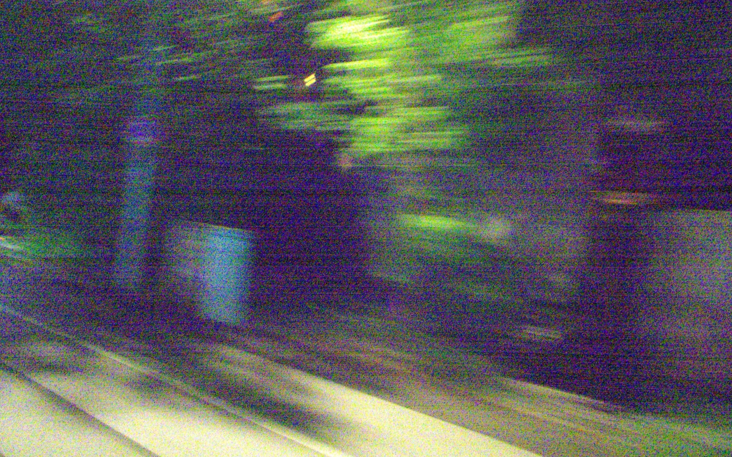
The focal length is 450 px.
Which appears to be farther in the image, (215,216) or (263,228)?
(263,228)

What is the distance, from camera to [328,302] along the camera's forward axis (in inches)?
322

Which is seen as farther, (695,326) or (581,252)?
(581,252)

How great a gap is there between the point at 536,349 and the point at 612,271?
1621 millimetres

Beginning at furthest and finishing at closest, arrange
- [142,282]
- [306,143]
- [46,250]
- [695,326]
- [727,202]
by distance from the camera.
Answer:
[727,202], [306,143], [46,250], [142,282], [695,326]

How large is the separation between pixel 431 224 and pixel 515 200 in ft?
32.6

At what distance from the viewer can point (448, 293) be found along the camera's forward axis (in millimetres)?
6064

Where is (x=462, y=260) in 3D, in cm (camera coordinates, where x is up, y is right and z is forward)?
(-35, 111, 520)

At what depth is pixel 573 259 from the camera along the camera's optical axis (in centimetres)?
1353

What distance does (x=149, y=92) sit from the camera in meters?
5.36

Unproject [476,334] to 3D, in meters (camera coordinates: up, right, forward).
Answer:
(-1.33, 1.44, 5.86)

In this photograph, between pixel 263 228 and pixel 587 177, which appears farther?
pixel 263 228

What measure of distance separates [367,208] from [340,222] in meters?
2.87

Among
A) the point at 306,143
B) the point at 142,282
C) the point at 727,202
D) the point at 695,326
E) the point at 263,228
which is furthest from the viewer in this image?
the point at 727,202

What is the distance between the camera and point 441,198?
535 cm

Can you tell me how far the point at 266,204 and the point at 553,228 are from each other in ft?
29.4

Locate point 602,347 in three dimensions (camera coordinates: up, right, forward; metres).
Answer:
(-1.75, 3.60, 6.90)

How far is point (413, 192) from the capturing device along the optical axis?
216 inches

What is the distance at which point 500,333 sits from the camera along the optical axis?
534cm

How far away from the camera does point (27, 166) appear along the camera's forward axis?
7684mm

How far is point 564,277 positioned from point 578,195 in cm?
238

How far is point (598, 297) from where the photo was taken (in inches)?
273

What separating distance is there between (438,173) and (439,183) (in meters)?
0.17
